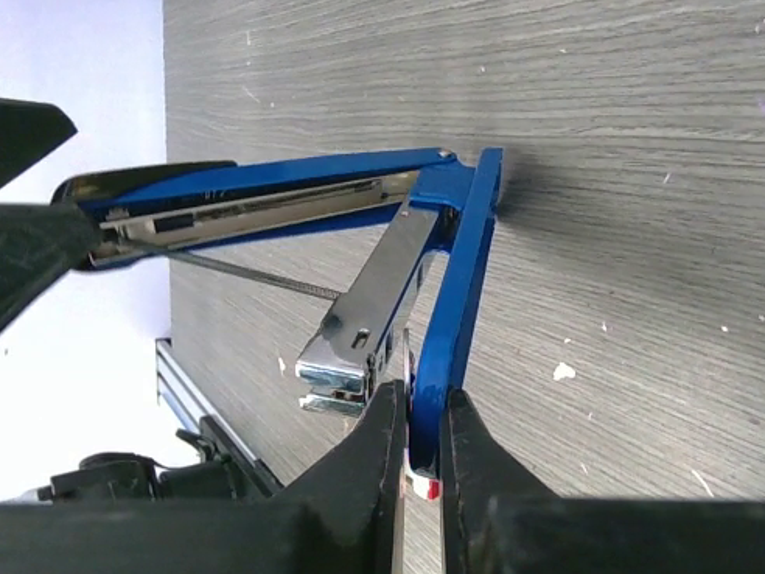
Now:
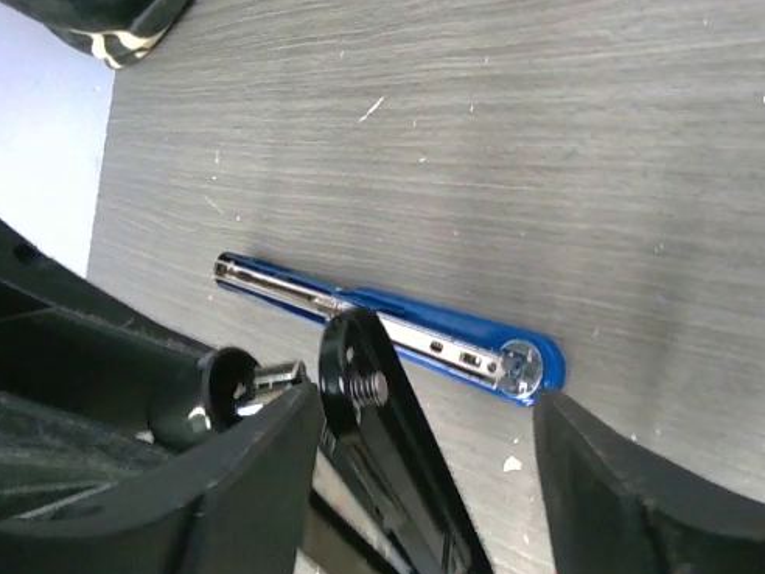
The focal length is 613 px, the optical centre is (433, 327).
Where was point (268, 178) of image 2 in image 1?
[293, 49]
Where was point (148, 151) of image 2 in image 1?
[196, 49]
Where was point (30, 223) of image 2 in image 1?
[111, 146]
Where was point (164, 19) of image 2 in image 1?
out of view
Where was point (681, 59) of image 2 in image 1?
out of view
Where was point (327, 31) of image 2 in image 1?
out of view
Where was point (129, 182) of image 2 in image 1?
[186, 88]
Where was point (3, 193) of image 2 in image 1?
[81, 118]
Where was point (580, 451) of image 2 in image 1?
on the gripper
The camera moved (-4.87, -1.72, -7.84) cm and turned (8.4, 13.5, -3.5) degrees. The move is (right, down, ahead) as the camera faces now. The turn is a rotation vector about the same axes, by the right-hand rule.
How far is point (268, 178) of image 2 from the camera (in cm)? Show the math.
In image 1: (293, 49)
Lens distortion: small
Corrected for the turn = (293, 49) rotated by (-8.4, -13.5, 3.5) degrees = (158, 122)
Parallax in x = 158 - 268 = -110 px
Pixels from centre = 158 - 433 = -275 px
Depth = (focal length * move right - pixels from centre * move ahead) / parallax = (613 * (-4.87) - (-275) * (-7.84)) / (-110) = (-2985.31 - 2156) / (-110) = -5141.31 / (-110) = 46.7 cm
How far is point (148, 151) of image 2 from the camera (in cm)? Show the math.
In image 1: (196, 49)
Lens distortion: small
Corrected for the turn = (196, 49) rotated by (-8.4, -13.5, 3.5) degrees = (48, 106)
Parallax in x = 48 - 148 = -100 px
Pixels from centre = 48 - 433 = -385 px
Depth = (focal length * move right - pixels from centre * move ahead) / parallax = (613 * (-4.87) - (-385) * (-7.84)) / (-100) = (-2985.31 - 3018.4) / (-100) = -6003.71 / (-100) = 60.0 cm
